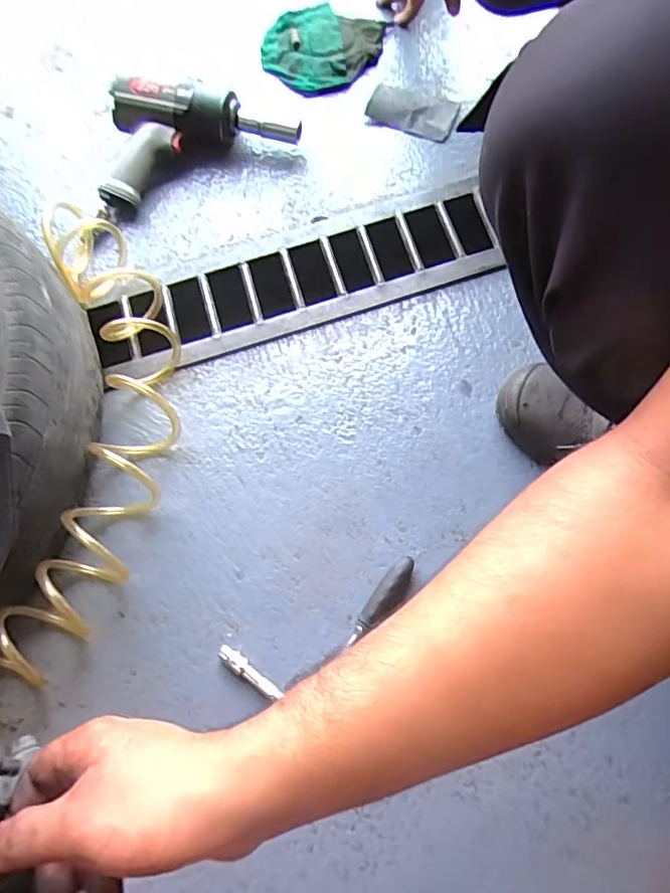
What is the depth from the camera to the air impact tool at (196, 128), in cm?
71.6
